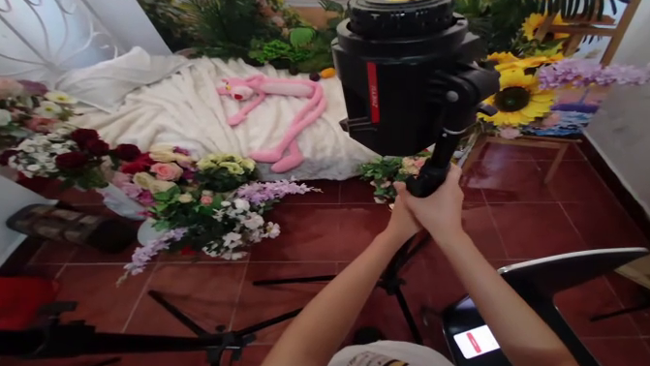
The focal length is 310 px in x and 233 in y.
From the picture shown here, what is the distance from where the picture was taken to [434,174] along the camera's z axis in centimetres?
38.5

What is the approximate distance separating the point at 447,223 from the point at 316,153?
4.473 ft

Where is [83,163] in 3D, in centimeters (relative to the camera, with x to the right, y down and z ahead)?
(-84.0, -9.2, 122.6)

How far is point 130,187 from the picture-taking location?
5.233ft

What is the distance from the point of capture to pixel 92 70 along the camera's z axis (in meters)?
2.24

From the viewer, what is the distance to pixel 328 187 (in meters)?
2.06

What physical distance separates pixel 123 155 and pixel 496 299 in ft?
4.39

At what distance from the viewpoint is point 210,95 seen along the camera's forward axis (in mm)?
2142

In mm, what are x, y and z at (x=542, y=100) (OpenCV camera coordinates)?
(752, -378, 970)

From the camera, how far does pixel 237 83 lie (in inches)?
79.20

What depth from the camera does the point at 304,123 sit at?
165.5 centimetres

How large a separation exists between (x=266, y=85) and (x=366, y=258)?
197.8cm

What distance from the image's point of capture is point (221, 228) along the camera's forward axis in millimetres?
1477

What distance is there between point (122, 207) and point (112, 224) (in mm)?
339

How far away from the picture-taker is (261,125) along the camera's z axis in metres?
1.84

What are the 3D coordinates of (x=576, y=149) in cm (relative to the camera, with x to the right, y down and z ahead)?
(220.7, -38.4, 242.6)
